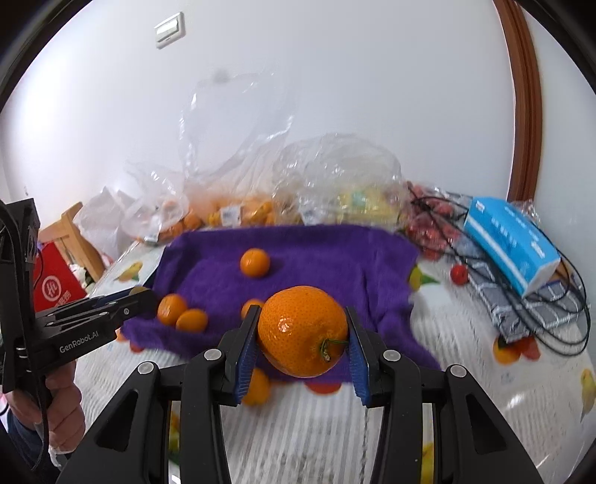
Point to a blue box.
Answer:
(510,242)

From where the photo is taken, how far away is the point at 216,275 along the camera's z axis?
325 millimetres

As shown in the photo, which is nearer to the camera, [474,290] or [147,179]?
[474,290]

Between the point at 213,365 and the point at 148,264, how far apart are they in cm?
41.6

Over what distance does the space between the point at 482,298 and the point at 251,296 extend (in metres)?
0.289

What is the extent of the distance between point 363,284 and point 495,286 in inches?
7.08

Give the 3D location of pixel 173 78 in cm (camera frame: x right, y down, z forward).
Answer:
(-31.1, -42.0, 36.2)

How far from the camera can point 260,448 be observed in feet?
0.449

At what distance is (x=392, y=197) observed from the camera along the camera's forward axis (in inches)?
10.86

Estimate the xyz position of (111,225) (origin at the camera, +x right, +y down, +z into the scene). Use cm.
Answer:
(-54.3, -8.2, 48.2)

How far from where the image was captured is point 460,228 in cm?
29.5

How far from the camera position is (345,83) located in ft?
1.150

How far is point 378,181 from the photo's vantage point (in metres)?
0.262

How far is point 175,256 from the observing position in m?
0.331

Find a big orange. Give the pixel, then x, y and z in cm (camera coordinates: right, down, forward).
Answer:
[303, 330], at (0.0, 3.3, 9.5)

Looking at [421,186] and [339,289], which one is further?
[421,186]

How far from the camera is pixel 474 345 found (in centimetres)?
17.5

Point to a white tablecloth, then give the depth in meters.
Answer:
[317,439], 0.141 meters

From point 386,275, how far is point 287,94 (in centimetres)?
39.2
